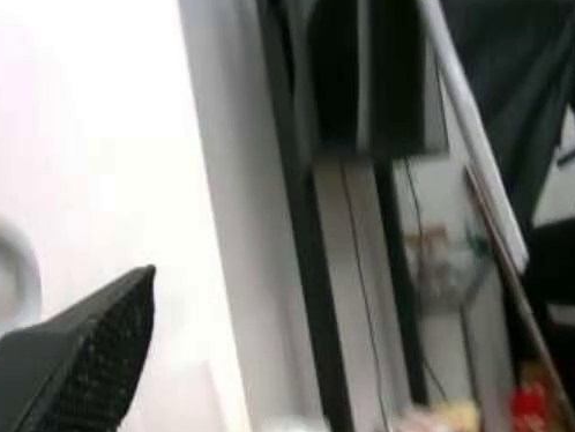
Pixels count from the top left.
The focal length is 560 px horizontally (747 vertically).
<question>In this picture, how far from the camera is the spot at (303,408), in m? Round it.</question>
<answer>Approximately 1.00 m.</answer>
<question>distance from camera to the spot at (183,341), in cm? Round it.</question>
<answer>Around 91 cm.</answer>
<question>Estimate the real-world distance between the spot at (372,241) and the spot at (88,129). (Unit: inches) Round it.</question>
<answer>About 25 in, straight-line.</answer>
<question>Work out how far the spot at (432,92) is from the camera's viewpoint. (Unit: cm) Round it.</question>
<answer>About 144 cm from the camera.</answer>
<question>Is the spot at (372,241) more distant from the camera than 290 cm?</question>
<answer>No</answer>
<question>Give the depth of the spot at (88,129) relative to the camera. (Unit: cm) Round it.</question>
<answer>About 97 cm.</answer>
